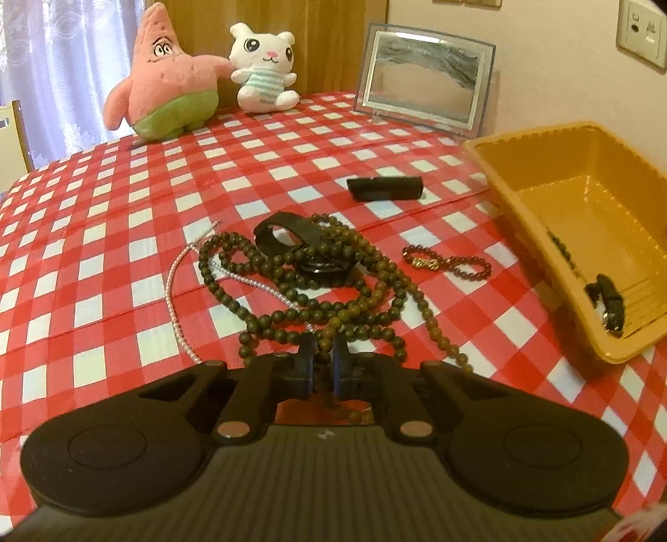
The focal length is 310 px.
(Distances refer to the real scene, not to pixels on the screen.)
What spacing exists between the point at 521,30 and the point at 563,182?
26.5 centimetres

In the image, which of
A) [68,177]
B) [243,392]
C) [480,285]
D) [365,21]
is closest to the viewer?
[243,392]

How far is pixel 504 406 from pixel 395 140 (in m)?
0.410

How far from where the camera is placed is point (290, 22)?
46.0 centimetres

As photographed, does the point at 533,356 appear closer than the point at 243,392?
No

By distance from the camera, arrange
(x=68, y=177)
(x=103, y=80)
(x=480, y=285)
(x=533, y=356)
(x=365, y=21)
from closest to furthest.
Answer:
1. (x=533, y=356)
2. (x=480, y=285)
3. (x=68, y=177)
4. (x=365, y=21)
5. (x=103, y=80)

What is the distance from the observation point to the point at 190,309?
191 millimetres

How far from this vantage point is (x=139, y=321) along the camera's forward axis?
17.9 cm

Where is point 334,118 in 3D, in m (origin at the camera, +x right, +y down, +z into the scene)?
(0.003, -0.249, 0.469)

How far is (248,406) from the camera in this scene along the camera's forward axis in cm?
6.8

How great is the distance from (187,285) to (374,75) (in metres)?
0.436

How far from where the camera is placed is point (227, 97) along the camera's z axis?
489 mm

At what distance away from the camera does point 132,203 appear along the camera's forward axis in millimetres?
281

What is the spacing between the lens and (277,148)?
0.375m

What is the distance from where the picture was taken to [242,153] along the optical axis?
36.4 cm

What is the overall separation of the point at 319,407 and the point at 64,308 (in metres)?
0.209

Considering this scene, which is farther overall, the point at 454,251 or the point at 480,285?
the point at 454,251

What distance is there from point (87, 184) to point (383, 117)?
1.522 feet

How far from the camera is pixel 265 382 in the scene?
0.082 m

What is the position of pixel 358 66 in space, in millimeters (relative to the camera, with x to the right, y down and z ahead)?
(58, -458, 593)

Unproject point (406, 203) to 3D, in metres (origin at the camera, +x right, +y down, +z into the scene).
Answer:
(0.070, -0.064, 0.289)

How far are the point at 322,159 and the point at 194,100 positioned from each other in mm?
237

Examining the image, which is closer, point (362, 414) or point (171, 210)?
point (362, 414)
